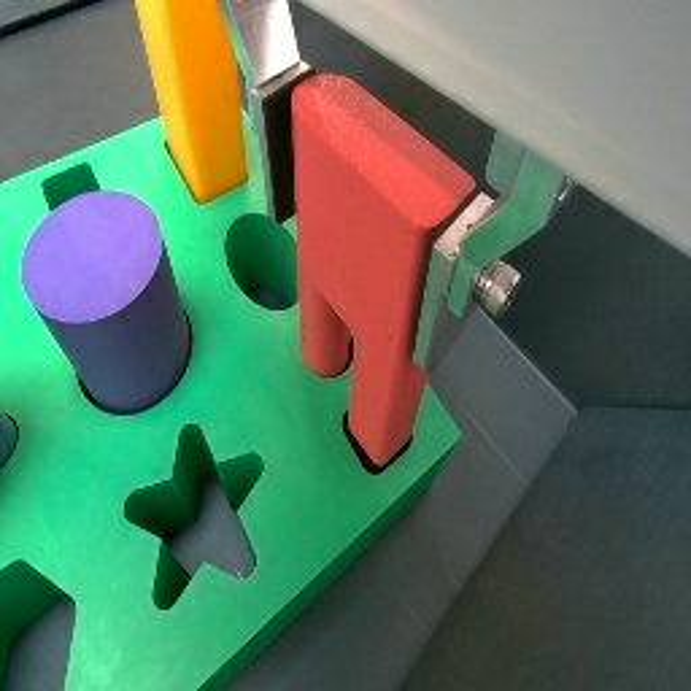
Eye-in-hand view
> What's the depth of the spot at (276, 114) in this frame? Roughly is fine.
~0.14 meters
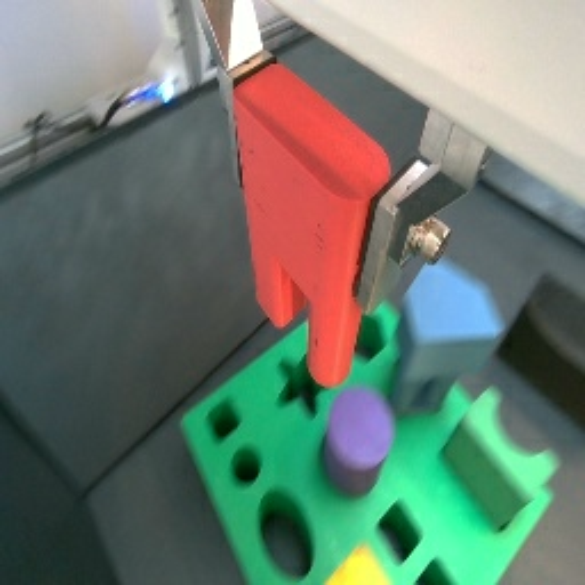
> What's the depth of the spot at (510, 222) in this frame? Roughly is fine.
~0.54 meters
